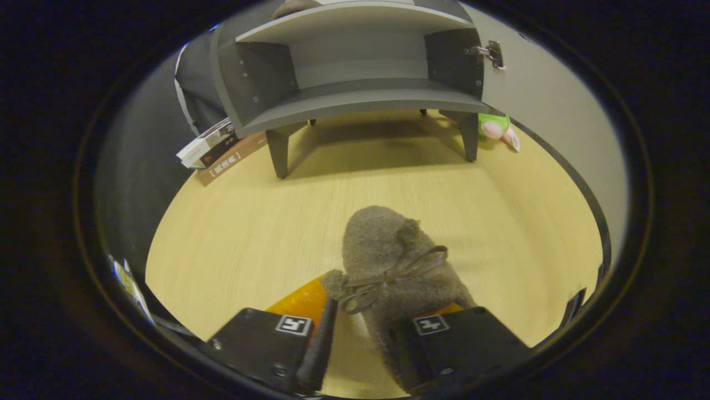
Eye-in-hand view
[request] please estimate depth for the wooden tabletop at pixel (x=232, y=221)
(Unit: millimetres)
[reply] 242 mm
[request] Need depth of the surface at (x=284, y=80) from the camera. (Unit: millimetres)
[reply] 282 mm
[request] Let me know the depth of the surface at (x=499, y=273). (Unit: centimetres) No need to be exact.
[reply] 13 cm
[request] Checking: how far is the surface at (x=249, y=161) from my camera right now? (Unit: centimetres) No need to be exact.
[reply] 39 cm
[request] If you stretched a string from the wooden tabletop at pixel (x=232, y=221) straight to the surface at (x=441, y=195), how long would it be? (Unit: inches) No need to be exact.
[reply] 13 in
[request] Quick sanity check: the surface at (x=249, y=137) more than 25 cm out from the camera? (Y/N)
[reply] Y
